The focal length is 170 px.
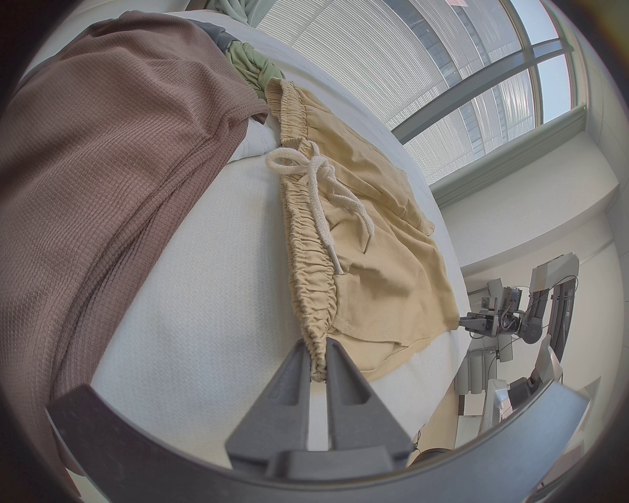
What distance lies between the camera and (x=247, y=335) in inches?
3.52

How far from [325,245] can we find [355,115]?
573mm

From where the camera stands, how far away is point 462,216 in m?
1.495

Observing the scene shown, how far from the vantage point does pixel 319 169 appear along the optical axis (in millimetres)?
132

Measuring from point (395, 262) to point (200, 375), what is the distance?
8.32 inches

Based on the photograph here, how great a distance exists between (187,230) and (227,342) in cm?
7.0

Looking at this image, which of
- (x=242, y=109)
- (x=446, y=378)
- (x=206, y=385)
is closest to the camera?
(x=206, y=385)

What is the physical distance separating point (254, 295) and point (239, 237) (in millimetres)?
40

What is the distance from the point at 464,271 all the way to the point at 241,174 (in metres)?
2.374

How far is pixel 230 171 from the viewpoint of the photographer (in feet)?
0.390

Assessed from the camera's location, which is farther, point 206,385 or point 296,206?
point 296,206

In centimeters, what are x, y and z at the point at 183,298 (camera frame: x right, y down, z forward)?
(-7.0, 2.5, 7.5)

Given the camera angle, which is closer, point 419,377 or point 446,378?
point 419,377

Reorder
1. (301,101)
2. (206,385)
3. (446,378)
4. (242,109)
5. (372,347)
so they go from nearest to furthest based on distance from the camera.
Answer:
(206,385), (242,109), (372,347), (301,101), (446,378)

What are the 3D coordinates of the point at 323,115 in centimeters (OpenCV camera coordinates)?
(1.1, -15.7, 16.2)

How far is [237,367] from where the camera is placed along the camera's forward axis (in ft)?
0.258

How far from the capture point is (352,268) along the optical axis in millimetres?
133

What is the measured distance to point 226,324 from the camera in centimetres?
8.5

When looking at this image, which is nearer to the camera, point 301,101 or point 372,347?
point 372,347

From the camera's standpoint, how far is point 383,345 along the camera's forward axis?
149mm

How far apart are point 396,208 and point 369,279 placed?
5.79 inches

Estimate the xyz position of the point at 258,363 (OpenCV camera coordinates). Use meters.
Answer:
(-0.033, 0.067, 0.087)

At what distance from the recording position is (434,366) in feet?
0.778
